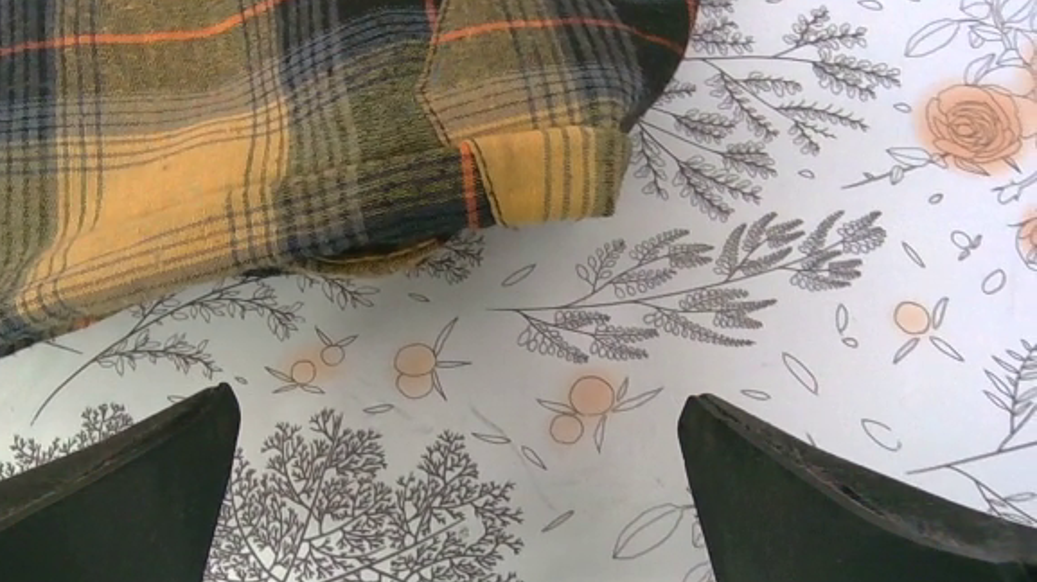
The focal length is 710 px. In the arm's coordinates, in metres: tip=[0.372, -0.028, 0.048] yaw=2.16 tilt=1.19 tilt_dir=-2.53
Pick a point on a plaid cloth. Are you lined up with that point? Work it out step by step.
Plaid cloth: pixel (157, 92)
Going straight down, the gripper lands at: (466, 437)
Offset right in the picture ~ -0.072 m
Offset up in the picture ~ 0.074 m
Picture right, in the arm's axes = (cos(yaw), sin(yaw)) = (cos(2.16), sin(2.16)) = (-0.556, 0.831)
Picture up, in the arm's axes = (-sin(yaw), cos(yaw)) = (-0.831, -0.556)
Move = offset right * picture right + offset up * picture up = -0.072 * (-0.556, 0.831) + 0.074 * (-0.831, -0.556) = (-0.021, -0.101) m
New position = tip + move = (0.372, -0.028) + (-0.021, -0.101) = (0.351, -0.129) m
Distance to move = sqrt((-0.021)**2 + (-0.101)**2) = 0.103 m
Lined up (within 0.02 m)? 0.103 >= 0.02, so no
